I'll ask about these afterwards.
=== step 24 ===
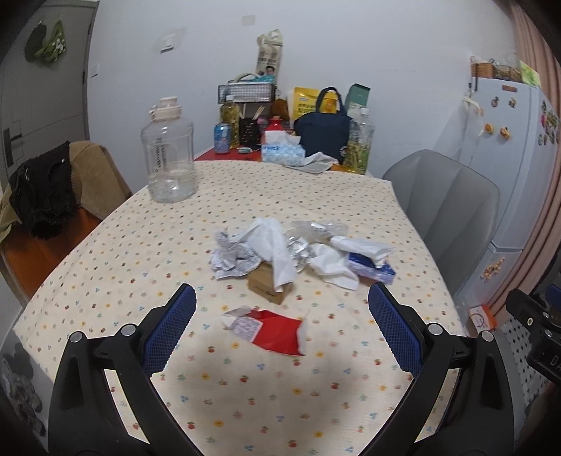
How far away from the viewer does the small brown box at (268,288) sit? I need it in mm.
242 millimeters
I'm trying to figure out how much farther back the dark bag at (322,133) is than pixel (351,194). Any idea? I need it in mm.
181 millimeters
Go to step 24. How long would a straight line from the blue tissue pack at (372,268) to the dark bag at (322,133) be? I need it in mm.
609 millimeters
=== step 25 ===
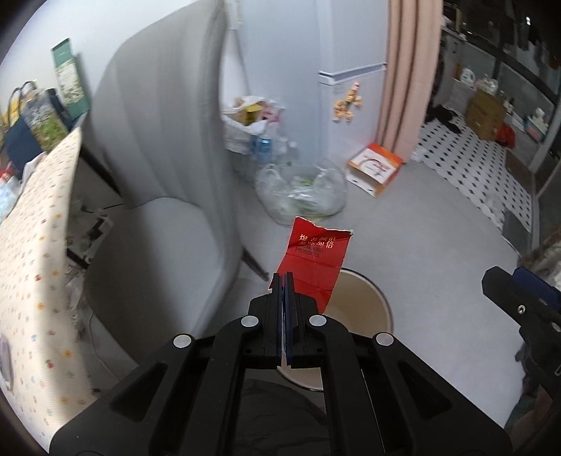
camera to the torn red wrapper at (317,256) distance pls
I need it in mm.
165 millimeters
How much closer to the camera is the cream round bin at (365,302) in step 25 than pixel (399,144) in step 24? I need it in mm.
604 millimeters
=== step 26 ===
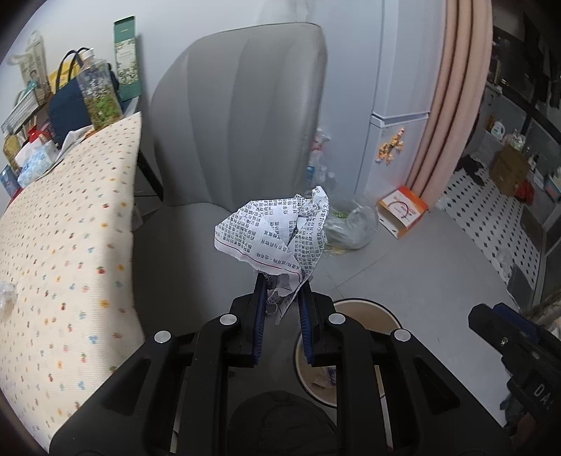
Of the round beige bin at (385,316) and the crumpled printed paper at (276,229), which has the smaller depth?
the crumpled printed paper
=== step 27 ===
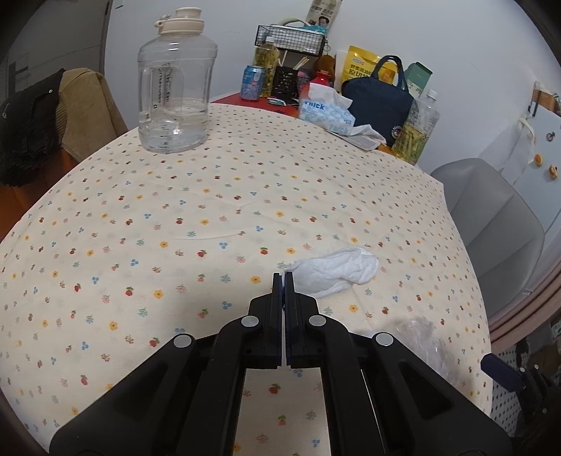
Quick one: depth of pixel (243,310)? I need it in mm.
154 millimeters
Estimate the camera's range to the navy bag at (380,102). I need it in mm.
510 millimeters
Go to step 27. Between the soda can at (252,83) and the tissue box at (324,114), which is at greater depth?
the soda can
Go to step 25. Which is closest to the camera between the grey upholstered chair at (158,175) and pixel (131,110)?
pixel (131,110)
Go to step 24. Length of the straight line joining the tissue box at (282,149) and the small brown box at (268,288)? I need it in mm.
535 millimeters
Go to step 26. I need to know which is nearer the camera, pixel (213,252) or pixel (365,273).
pixel (213,252)
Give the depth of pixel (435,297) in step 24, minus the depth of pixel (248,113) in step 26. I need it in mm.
-113 millimeters
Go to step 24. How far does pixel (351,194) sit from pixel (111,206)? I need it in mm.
668 millimeters
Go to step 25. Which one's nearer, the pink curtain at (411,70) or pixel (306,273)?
pixel (306,273)
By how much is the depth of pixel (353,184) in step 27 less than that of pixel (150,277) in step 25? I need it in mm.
80 millimeters
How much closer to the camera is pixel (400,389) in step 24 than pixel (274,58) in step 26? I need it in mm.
131 millimeters
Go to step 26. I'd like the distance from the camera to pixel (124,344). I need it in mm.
115 millimeters
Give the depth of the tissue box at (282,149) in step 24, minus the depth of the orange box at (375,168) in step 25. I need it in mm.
-309 millimeters
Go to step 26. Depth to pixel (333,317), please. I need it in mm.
78 millimeters
